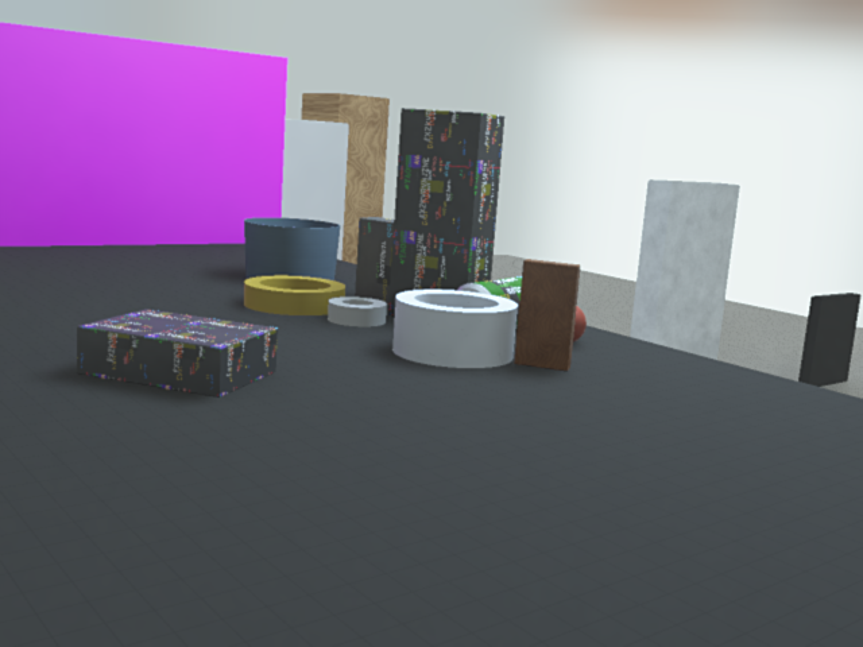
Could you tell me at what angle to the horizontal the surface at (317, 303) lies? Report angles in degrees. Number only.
90

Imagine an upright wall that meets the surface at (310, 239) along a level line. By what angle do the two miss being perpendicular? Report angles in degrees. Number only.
87

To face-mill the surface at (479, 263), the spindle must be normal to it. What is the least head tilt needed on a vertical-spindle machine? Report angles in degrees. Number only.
90

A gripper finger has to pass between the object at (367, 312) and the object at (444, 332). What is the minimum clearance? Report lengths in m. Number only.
0.069

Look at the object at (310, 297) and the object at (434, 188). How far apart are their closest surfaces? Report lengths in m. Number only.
0.050

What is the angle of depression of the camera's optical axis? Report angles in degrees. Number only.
11

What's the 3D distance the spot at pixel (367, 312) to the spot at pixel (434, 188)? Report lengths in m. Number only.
0.145

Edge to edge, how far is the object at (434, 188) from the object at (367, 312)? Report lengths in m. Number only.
0.021

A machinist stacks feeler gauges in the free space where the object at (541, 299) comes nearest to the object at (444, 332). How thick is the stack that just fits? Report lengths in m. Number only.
0.005

